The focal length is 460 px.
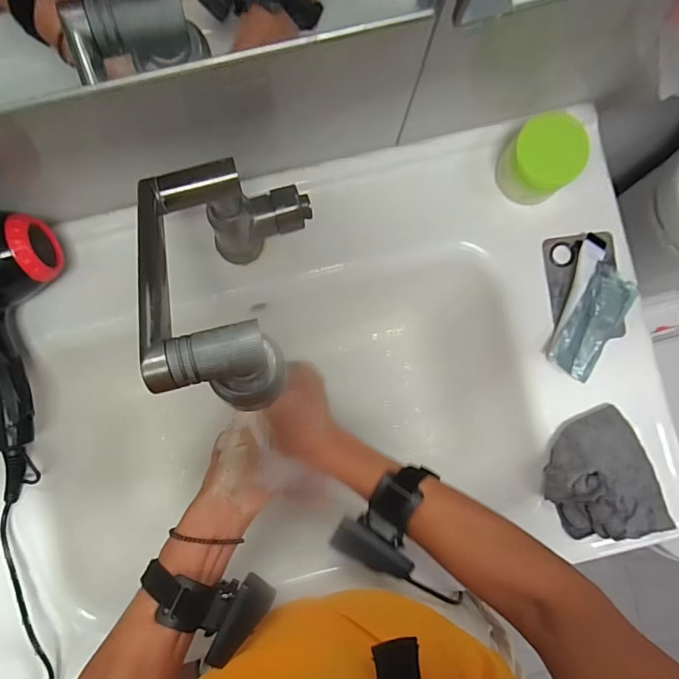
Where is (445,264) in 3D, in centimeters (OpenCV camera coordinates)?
(11.7, -7.9, 54.2)

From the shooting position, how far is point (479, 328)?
1.801 ft

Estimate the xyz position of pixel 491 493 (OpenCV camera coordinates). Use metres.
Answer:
(0.184, 0.191, 0.552)

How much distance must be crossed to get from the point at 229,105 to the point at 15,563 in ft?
1.593

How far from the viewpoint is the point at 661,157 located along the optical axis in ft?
2.296

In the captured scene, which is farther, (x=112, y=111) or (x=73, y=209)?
(x=73, y=209)

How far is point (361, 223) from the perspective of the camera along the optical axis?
0.528 m

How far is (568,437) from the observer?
47.4 cm

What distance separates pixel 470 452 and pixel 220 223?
1.291 ft

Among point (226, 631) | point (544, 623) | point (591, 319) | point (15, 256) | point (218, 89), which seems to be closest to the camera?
point (544, 623)

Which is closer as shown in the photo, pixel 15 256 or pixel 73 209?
pixel 15 256

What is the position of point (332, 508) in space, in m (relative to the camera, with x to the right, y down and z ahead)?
(-0.009, 0.191, 0.491)

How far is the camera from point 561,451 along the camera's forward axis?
0.467m

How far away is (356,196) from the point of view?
516 mm

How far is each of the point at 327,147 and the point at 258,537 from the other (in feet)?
1.434

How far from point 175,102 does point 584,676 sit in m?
0.523

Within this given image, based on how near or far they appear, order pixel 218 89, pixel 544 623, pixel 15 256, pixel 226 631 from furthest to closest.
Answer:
pixel 218 89
pixel 15 256
pixel 226 631
pixel 544 623

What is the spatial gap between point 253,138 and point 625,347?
44.3 centimetres

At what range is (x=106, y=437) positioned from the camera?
0.516 m

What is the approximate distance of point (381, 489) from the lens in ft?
1.181

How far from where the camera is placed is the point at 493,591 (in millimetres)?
307

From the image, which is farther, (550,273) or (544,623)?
(550,273)

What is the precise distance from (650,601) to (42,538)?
146.1 centimetres
